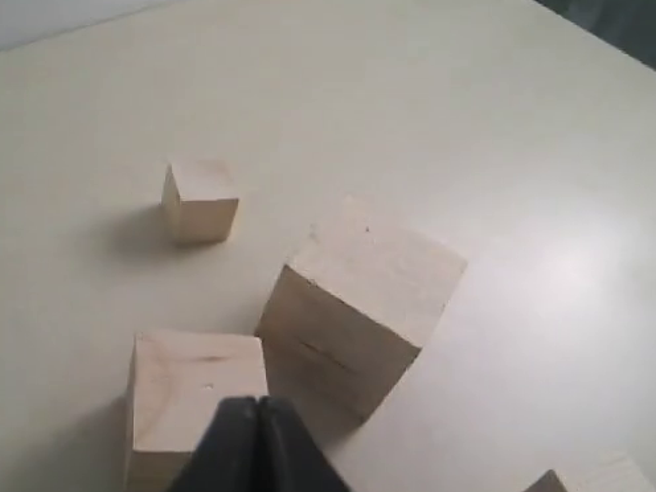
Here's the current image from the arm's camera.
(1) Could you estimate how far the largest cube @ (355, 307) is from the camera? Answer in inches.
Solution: approximately 12.7 in
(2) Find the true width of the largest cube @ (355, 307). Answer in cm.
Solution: approximately 7.8 cm
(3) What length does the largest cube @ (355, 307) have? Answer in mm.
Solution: approximately 110 mm
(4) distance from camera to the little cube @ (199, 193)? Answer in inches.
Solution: approximately 15.8 in
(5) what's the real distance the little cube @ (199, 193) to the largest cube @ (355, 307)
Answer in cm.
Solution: approximately 13.3 cm
